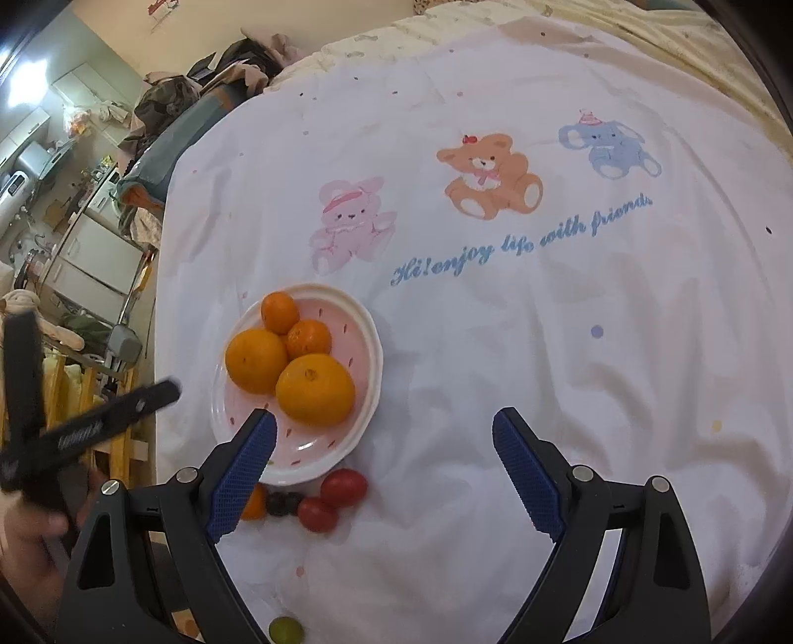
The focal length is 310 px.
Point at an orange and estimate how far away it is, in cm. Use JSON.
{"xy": [315, 390], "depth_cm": 21.8}
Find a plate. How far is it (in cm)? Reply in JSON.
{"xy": [307, 453], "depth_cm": 24.6}
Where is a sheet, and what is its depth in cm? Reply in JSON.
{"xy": [582, 260], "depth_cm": 20.8}
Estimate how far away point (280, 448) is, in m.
0.26
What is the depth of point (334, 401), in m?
0.22
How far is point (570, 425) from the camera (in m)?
0.17
